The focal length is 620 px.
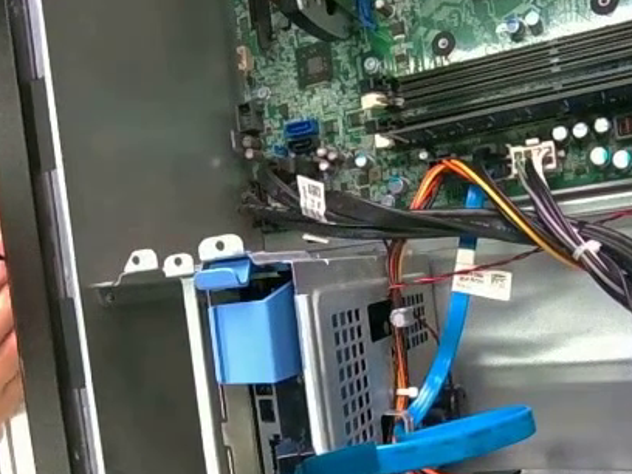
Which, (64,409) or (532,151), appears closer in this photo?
(64,409)

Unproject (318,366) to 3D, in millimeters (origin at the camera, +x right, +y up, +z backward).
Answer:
(1, -43, -200)

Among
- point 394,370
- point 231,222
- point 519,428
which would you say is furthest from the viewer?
point 231,222

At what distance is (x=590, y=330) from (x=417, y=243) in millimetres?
97

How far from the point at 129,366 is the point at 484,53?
0.709 feet

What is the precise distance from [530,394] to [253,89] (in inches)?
8.95

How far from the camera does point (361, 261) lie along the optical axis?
248 mm

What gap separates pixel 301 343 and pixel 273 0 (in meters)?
0.223

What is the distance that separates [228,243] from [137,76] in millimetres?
121

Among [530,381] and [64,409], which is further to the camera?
[530,381]

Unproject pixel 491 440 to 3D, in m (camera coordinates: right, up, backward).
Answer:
(0.047, -0.054, -0.157)

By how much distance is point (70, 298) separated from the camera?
219 millimetres

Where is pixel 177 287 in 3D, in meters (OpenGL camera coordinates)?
(-0.066, -0.025, -0.299)

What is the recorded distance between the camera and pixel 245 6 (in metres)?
0.366

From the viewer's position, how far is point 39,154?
0.222m

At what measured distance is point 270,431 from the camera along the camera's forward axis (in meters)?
0.197

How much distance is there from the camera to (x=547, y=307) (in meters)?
0.302

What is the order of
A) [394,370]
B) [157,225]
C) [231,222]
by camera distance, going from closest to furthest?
[394,370] → [157,225] → [231,222]

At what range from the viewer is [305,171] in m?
0.324

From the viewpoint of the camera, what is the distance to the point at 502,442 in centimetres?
16.0

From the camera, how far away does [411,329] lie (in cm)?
27.0

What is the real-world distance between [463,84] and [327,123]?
77mm
